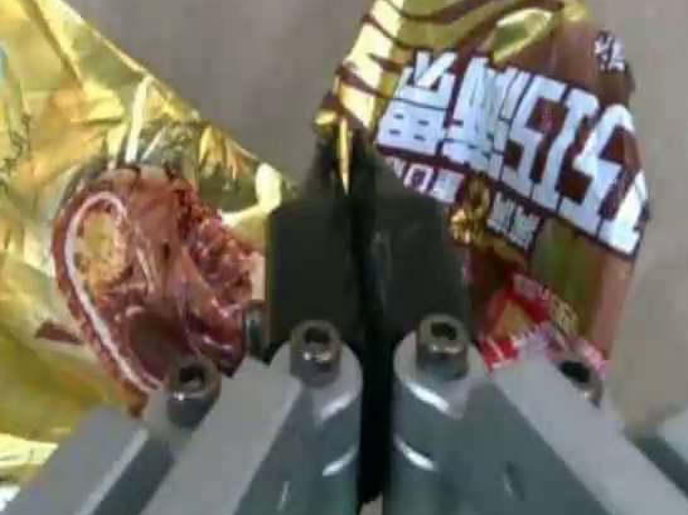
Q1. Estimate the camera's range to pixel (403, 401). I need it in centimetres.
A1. 9.5

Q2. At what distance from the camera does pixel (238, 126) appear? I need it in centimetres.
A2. 19.9

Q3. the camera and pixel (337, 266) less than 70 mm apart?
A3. no

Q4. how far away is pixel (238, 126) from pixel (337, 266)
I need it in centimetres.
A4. 9.8

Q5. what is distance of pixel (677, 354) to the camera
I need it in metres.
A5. 0.210

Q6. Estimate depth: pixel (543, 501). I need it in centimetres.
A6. 7.8

